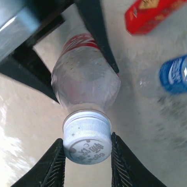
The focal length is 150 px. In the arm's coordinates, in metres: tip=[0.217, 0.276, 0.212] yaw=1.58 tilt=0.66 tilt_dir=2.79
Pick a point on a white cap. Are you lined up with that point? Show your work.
White cap: pixel (87, 136)
Where the gripper would land if lowered straight down: (88, 144)
Offset right in the image ≈ -0.004 m
Offset up in the image ≈ 0.007 m
Image right, in the arm's axes = (cos(yaw), sin(yaw)) = (cos(1.58), sin(1.58)) = (-0.009, 1.000)
Image up, in the arm's axes = (-sin(yaw), cos(yaw)) = (-1.000, -0.009)
Move = offset right × image right + offset up × image up = -0.004 × (-0.009, 1.000) + 0.007 × (-1.000, -0.009) = (-0.007, -0.004) m
Goal = tip + move = (0.217, 0.276) + (-0.007, -0.004) = (0.210, 0.272) m
Distance to move = √((-0.007)² + (-0.004)²) = 0.008 m
Lined up (within 0.02 m)? 0.008 < 0.02, so yes
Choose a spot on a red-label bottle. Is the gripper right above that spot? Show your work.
Red-label bottle: pixel (85, 78)
Where the gripper would land if lowered straight down: (88, 144)
Offset right in the image ≈ 0.004 m
Offset up in the image ≈ 0.048 m
Image right, in the arm's axes = (cos(yaw), sin(yaw)) = (cos(1.58), sin(1.58)) = (-0.009, 1.000)
Image up, in the arm's axes = (-sin(yaw), cos(yaw)) = (-1.000, -0.009)
Move = offset right × image right + offset up × image up = 0.004 × (-0.009, 1.000) + 0.048 × (-1.000, -0.009) = (-0.048, 0.004) m
Goal = tip + move = (0.217, 0.276) + (-0.048, 0.004) = (0.169, 0.280) m
Distance to move = √((-0.048)² + 0.004²) = 0.048 m
Lined up (within 0.02 m)? 0.048 ≥ 0.02, so no
